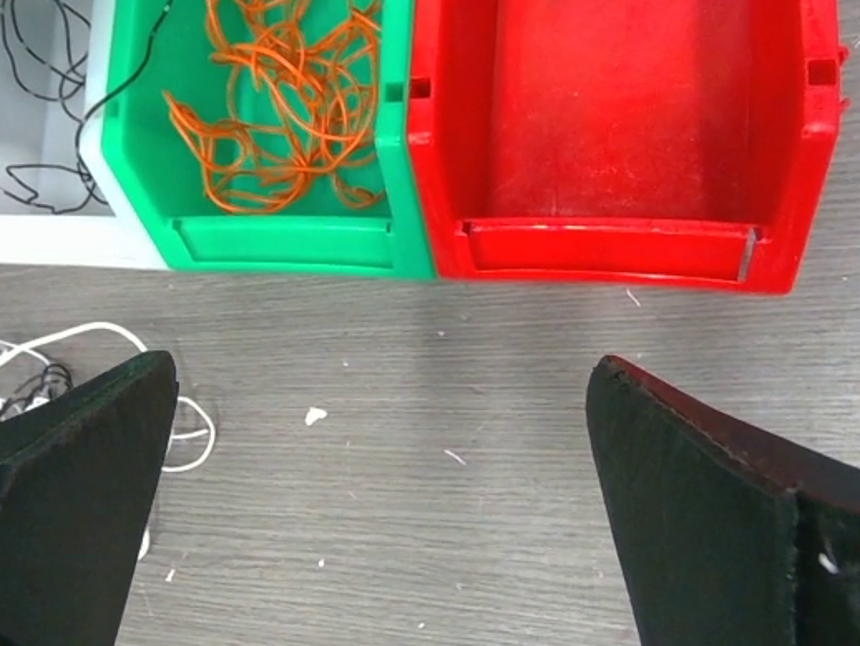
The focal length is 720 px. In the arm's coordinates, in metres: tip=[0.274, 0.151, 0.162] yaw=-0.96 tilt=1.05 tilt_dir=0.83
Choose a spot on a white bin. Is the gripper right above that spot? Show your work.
White bin: pixel (14, 127)
Where the gripper would land: (513, 376)
Gap right in the image ≈ -0.226 m
Gap up in the image ≈ 0.119 m
Image right, in the arm's axes = (cos(yaw), sin(yaw)) = (cos(-0.96), sin(-0.96)) = (0.574, -0.819)
Image up, in the arm's axes = (-sin(yaw), cos(yaw)) = (0.819, 0.574)
Move = gap right × image right + gap up × image up = -0.226 × (0.574, -0.819) + 0.119 × (0.819, 0.574) = (-0.032, 0.253) m
Target = tip + move = (0.274, 0.151) + (-0.032, 0.253) = (0.242, 0.404) m
Length of the move = √((-0.032)² + 0.253²) = 0.255 m
Lined up (within 0.02 m)? 0.255 ≥ 0.02, so no
